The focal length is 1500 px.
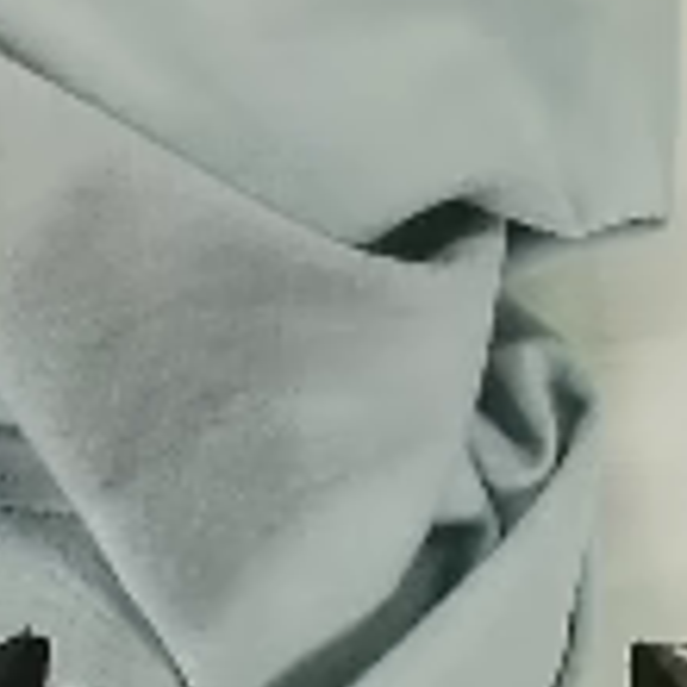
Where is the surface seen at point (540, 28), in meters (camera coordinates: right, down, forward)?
(0.030, -0.048, 0.233)

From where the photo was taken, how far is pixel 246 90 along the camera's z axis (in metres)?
0.222

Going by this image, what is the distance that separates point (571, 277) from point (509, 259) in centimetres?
1.0

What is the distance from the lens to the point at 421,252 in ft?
0.756

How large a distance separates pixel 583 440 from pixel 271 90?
0.073 metres

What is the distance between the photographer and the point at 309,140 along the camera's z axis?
0.223m

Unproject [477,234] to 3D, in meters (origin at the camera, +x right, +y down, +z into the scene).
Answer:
(0.020, -0.017, 0.231)

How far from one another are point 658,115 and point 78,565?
11.2cm

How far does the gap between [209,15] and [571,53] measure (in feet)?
0.183

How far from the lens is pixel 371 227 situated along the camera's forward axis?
22.5 cm

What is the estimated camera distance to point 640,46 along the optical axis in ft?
0.771

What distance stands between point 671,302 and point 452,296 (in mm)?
41

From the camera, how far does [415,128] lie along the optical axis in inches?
8.95

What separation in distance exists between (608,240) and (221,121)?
0.064m

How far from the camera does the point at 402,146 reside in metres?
0.227

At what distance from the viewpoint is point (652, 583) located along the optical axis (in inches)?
9.56

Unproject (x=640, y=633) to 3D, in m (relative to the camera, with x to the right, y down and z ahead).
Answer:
(0.049, 0.048, 0.243)

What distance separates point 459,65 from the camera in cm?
23.0
